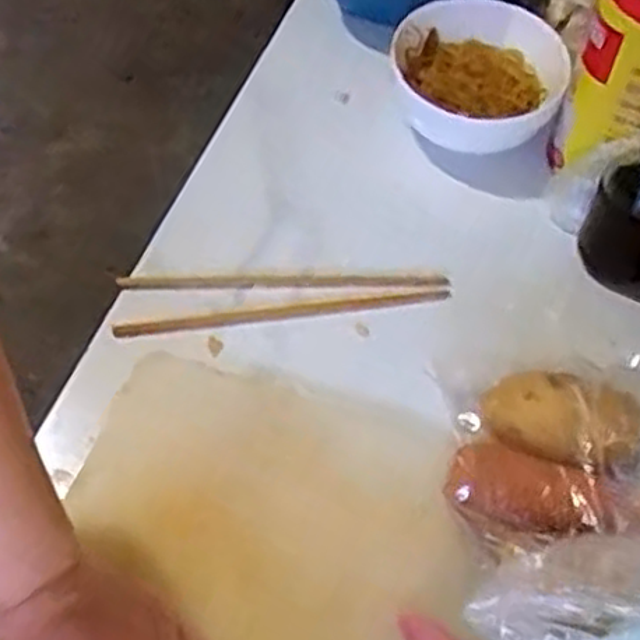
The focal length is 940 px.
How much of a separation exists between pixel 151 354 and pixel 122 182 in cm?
96.1

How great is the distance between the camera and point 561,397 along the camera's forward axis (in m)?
0.576

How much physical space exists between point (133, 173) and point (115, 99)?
21.7 cm

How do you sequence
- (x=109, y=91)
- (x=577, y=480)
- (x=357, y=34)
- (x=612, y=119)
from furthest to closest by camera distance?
(x=109, y=91) > (x=357, y=34) > (x=612, y=119) > (x=577, y=480)

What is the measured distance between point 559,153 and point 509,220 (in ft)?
0.218

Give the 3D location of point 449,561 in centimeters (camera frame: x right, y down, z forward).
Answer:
(7.7, 14.1, 55.3)

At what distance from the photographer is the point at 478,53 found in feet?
2.547

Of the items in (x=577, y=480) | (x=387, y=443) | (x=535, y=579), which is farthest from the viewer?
(x=387, y=443)

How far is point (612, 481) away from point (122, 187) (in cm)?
116.9

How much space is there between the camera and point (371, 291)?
2.242 ft

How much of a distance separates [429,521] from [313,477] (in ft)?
0.265

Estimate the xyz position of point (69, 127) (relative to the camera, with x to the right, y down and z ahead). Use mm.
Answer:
(-427, -330, 1619)

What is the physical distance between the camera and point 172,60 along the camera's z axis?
1.772m

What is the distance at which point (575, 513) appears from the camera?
0.534 meters

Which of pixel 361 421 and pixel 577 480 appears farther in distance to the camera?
pixel 361 421

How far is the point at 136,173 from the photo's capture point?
1.540m

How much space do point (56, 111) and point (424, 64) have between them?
1.074m

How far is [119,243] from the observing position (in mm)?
1532

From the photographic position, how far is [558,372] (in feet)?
1.954

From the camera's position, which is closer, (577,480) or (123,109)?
(577,480)

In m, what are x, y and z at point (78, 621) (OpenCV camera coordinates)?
(-0.118, 0.148, 0.477)

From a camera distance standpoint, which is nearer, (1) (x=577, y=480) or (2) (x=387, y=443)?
(1) (x=577, y=480)

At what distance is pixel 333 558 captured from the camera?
57.4 cm
